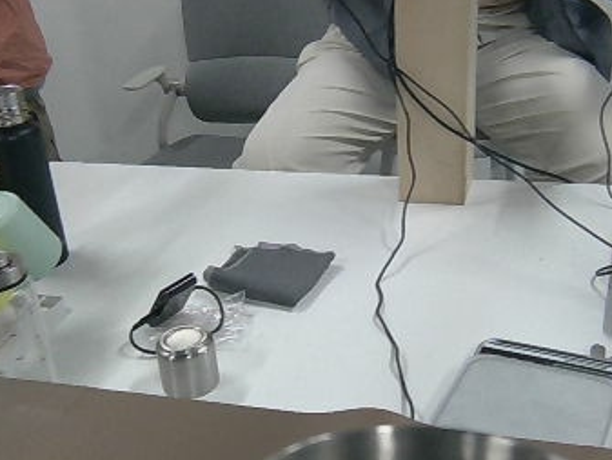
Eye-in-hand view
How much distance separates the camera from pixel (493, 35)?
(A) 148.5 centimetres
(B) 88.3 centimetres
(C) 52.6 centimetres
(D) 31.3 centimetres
(A)
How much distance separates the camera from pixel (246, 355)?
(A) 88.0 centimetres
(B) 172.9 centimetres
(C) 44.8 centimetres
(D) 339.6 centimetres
(A)
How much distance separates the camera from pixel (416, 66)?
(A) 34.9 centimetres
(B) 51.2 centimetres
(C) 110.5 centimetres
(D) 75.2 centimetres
(C)
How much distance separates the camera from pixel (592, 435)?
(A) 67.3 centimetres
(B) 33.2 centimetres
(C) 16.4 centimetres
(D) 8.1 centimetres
(A)
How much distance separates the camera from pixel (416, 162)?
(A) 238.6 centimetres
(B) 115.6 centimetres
(B)
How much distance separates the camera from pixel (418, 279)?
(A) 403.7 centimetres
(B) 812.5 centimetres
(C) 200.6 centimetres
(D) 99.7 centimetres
(D)
